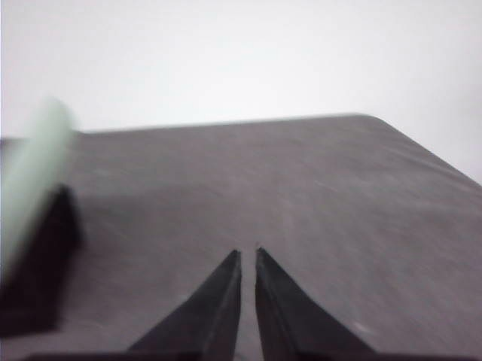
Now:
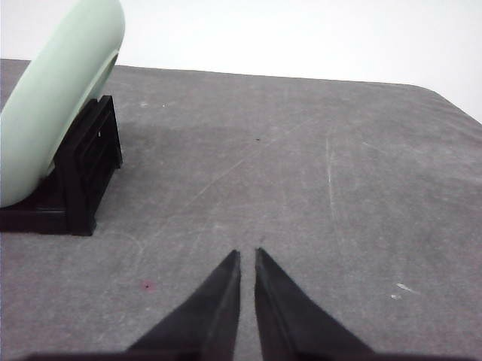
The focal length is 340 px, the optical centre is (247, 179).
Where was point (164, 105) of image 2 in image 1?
[122, 170]
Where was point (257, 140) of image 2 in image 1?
[217, 194]
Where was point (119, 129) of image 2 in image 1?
[78, 205]
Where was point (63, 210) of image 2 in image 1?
[26, 310]
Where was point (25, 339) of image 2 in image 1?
out of view
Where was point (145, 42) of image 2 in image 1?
[97, 108]
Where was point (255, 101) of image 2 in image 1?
[211, 153]
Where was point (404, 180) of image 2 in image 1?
[355, 215]
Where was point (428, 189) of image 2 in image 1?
[378, 222]
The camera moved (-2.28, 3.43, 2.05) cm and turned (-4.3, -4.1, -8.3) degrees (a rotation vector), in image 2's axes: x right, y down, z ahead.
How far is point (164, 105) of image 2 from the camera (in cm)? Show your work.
Same point in image 1: (122, 170)
Lens distortion: small
Corrected for the turn = (122, 170) rotated by (4.3, 4.1, 8.3) degrees = (153, 129)
Parallax in y = 129 - 105 = 24 px
Pixels from centre = 129 - 179 = -50 px
Depth = (focal length * move down - pixels from centre * move ahead) / parallax = (340 * 3.43 - (-50) * 2.05) / 24 = (1166.2 - (-102.5)) / 24 = 1268.7 / 24 = 52.9 cm
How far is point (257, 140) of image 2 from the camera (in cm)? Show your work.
Same point in image 1: (217, 194)
Lens distortion: small
Corrected for the turn = (217, 194) rotated by (4.3, 4.1, 8.3) degrees = (241, 166)
Parallax in y = 166 - 140 = 26 px
Pixels from centre = 166 - 179 = -13 px
Depth = (focal length * move down - pixels from centre * move ahead) / parallax = (340 * 3.43 - (-13) * 2.05) / 26 = (1166.2 - (-26.65)) / 26 = 1192.85 / 26 = 45.9 cm
